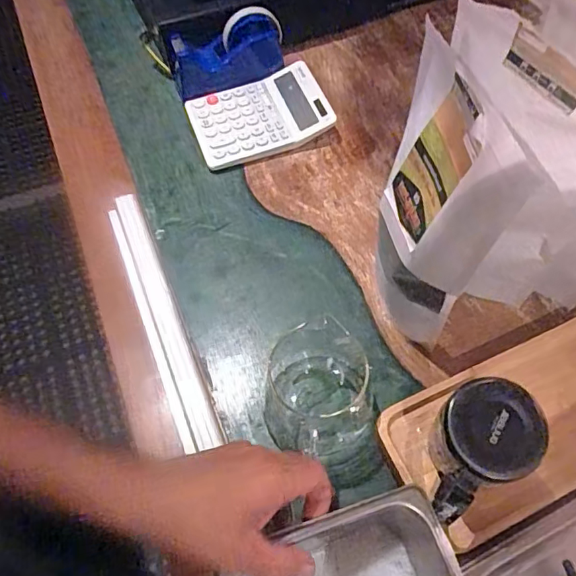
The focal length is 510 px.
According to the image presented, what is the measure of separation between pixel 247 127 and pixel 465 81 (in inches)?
15.91

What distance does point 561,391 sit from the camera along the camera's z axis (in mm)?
500

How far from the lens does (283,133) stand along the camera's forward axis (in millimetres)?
712

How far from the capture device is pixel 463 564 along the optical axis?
0.420 meters

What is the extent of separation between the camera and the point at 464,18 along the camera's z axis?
0.422 meters

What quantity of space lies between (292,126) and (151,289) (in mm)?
299

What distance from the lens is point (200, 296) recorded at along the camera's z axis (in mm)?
606

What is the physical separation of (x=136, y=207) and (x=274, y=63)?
0.315 meters

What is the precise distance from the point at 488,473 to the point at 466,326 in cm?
23.1

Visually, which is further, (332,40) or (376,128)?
(332,40)

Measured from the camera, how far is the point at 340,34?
0.859 metres

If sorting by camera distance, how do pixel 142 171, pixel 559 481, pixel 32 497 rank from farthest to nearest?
pixel 142 171
pixel 559 481
pixel 32 497

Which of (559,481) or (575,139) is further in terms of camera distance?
(559,481)

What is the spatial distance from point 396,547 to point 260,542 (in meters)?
0.149

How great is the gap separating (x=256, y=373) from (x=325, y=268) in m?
0.157

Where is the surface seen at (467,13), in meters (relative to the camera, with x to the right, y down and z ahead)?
(0.149, -0.227, 0.417)

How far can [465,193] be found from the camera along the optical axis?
1.214ft

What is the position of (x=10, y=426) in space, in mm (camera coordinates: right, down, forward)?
(-195, 98, 375)

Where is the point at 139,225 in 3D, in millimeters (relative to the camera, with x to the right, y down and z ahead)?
(-187, -79, 662)

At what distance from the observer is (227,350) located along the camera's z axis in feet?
1.858

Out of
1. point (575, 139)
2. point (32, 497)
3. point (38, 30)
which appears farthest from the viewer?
point (38, 30)

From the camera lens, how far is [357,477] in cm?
49.5

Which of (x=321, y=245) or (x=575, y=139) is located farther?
(x=321, y=245)
